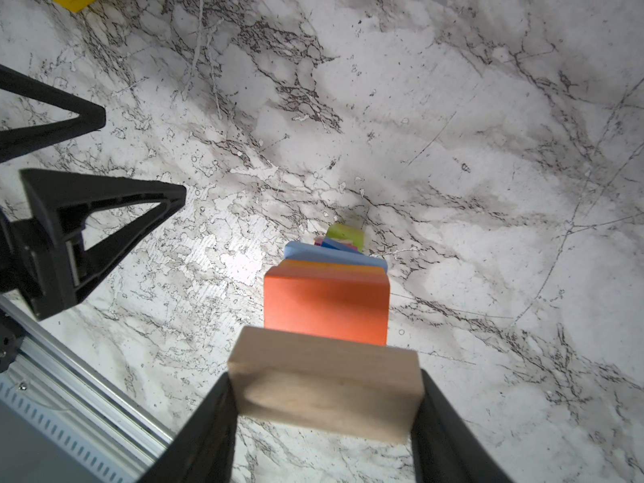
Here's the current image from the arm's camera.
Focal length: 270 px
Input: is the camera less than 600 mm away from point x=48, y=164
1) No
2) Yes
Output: 2
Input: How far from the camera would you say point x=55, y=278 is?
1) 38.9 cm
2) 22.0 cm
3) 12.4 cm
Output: 3
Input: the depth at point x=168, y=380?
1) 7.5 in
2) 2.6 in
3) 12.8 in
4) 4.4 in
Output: 3
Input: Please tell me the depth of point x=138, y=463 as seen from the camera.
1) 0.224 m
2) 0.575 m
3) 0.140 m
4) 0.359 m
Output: 4
